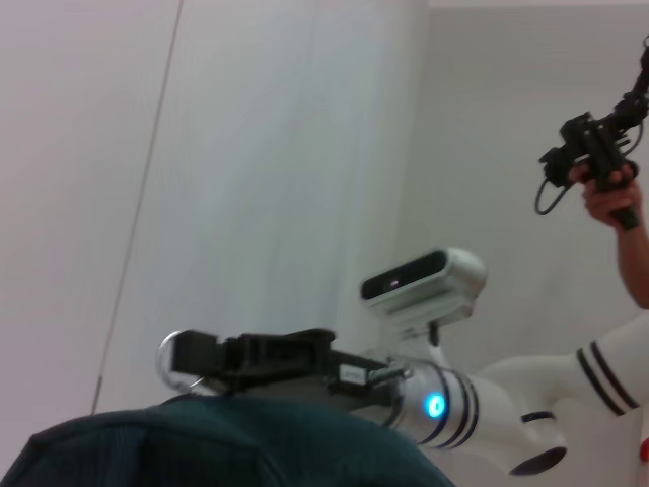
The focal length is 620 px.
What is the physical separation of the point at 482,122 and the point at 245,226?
2.895 ft

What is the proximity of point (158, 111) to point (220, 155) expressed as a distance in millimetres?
128

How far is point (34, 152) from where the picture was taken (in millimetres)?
522

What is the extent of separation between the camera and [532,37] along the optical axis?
4.995 feet

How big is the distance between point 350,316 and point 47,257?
2.735ft

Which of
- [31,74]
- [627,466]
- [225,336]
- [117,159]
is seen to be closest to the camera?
[31,74]

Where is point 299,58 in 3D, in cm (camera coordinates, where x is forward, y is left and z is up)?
(93.2, 2.8, 28.3)

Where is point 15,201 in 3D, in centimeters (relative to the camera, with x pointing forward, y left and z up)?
(51.1, 24.7, 3.7)

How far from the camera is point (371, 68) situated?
3.982 ft

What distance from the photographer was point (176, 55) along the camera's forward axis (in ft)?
2.205

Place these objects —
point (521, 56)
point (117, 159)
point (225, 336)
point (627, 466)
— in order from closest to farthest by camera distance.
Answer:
point (117, 159) → point (225, 336) → point (627, 466) → point (521, 56)

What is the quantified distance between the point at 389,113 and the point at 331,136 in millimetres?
322

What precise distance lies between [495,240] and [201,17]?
0.978 metres

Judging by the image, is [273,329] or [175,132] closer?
[175,132]

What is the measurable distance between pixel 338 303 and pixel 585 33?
902 millimetres

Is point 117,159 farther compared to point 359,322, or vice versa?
point 359,322

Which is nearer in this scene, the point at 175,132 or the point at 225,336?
the point at 175,132

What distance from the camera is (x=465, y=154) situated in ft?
4.998

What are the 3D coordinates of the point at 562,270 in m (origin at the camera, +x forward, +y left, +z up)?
(1.415, -0.555, -0.055)

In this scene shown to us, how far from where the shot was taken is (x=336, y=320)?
4.061 feet

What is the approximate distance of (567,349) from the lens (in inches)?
54.46

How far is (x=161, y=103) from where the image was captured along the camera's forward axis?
2.159ft

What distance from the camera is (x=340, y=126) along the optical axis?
1.108 m
